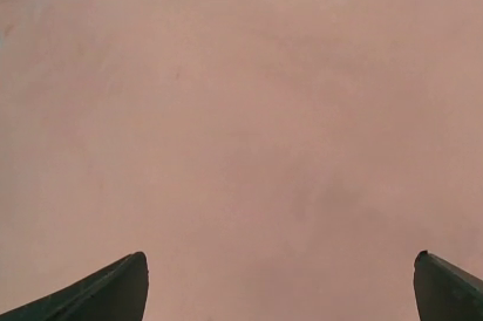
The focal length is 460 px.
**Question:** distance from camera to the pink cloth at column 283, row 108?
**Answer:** About 33.7 cm

